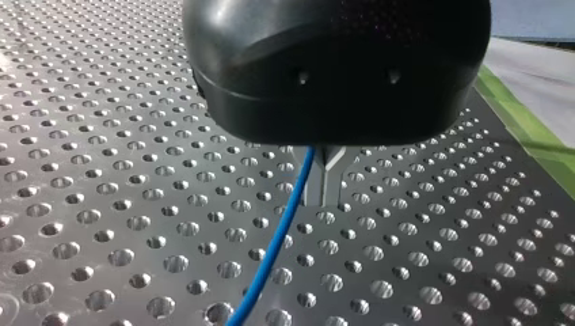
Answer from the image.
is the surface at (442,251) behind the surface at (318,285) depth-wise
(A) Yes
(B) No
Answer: (A)
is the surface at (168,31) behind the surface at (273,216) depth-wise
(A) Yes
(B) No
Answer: (A)
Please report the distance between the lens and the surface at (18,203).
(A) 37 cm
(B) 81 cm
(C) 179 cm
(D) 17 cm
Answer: (D)
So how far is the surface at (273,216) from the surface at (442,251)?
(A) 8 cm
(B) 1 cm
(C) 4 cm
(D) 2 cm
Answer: (A)
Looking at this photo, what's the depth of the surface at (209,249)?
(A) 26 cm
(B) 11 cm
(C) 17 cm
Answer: (C)
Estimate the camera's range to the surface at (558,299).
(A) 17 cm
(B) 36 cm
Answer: (A)
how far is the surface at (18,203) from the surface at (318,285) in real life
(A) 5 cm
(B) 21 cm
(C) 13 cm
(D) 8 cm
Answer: (C)
